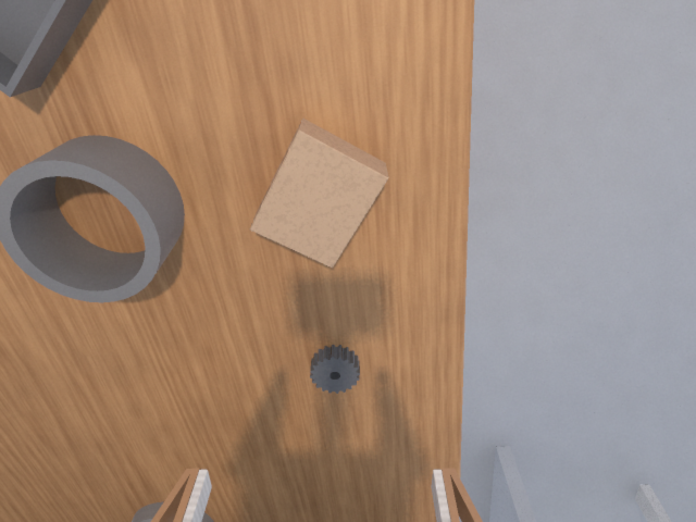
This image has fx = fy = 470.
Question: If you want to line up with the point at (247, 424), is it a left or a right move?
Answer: Left.

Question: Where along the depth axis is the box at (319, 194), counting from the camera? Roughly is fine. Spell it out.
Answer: Eleven inches.

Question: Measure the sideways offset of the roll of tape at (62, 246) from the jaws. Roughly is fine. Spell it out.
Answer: Seven inches left.

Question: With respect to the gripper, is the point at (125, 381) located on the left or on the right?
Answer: Left.

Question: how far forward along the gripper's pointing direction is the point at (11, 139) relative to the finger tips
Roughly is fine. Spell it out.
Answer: Eight inches.

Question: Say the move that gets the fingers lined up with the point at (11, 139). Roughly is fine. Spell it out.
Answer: Eight inches left, then one inch up.

